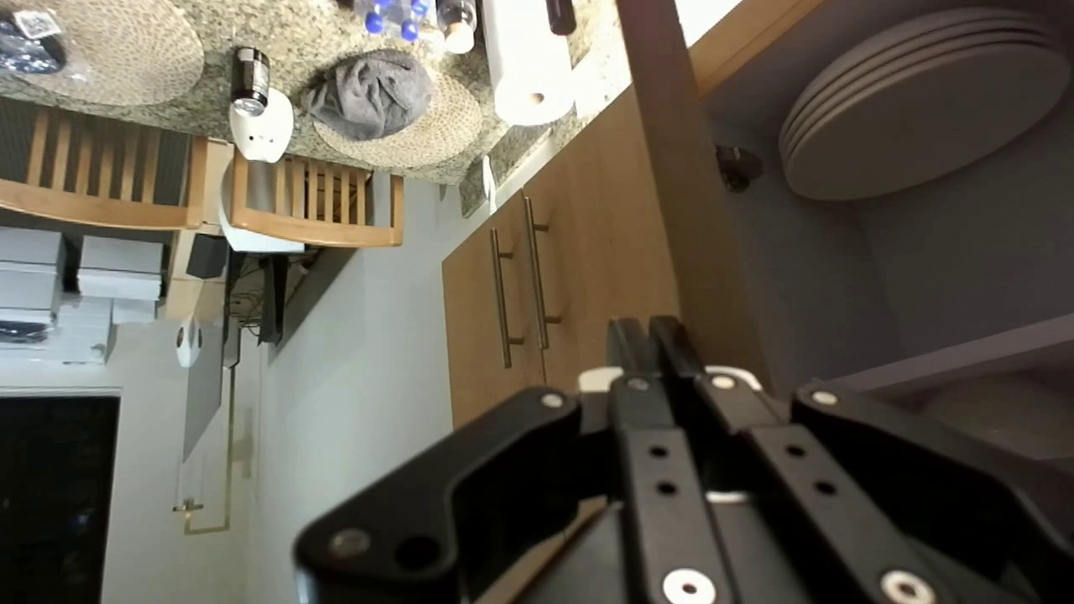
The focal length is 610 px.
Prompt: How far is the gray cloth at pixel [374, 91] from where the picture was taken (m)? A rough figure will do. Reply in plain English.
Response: Measured from the camera, the gray cloth at pixel [374, 91] is 1.2 metres away.

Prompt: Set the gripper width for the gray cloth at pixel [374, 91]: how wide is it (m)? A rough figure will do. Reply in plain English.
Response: Side to side, the width of the gray cloth at pixel [374, 91] is about 0.2 metres.

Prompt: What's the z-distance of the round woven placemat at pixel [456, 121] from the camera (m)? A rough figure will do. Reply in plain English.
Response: The camera sees the round woven placemat at pixel [456, 121] at a depth of 1.4 metres.

